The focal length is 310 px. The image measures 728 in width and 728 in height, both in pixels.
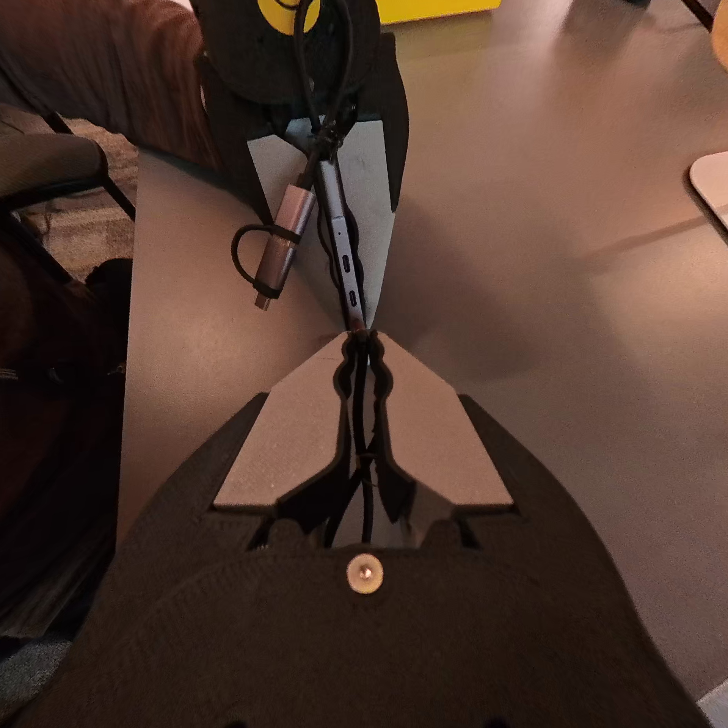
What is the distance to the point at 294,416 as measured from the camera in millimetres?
86

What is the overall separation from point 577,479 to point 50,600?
1.513ft

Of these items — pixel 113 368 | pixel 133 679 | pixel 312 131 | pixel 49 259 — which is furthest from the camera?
pixel 49 259

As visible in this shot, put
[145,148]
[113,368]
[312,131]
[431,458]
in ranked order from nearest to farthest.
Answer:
[431,458] < [312,131] < [145,148] < [113,368]

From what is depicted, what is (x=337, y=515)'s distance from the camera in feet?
0.560

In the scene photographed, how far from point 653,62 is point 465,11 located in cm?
19.5

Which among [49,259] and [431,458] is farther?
[49,259]

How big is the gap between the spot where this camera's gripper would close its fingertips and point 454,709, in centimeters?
12.9

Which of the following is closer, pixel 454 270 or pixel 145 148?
pixel 454 270

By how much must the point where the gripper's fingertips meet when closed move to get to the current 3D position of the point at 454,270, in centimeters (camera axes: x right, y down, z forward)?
(6.8, -5.5, 7.3)

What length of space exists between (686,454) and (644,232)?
0.551 feet

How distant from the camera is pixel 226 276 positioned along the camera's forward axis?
222mm

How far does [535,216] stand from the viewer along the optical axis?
243mm

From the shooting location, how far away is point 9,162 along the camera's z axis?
32.9 cm

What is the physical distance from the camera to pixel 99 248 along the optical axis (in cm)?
111.6

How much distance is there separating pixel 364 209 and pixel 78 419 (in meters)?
0.304

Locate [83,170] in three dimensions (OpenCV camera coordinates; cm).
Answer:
(-30.6, -21.1, 33.3)

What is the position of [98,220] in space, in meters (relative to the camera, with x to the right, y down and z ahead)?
(-1.007, -0.546, 1.158)

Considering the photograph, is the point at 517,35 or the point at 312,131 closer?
the point at 312,131

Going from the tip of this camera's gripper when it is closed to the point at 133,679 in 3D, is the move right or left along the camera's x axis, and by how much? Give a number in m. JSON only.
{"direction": "left", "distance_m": 0.029}

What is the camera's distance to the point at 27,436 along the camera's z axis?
0.773ft

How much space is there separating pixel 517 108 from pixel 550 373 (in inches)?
10.09

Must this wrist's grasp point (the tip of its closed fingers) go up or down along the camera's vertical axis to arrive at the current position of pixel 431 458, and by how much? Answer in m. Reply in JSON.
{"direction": "down", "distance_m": 0.037}

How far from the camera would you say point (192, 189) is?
0.248 m

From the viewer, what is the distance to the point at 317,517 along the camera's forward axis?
0.071 metres

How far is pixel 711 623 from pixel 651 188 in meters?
0.301

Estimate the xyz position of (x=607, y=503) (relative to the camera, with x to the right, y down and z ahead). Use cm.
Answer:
(14.1, 8.1, 17.7)
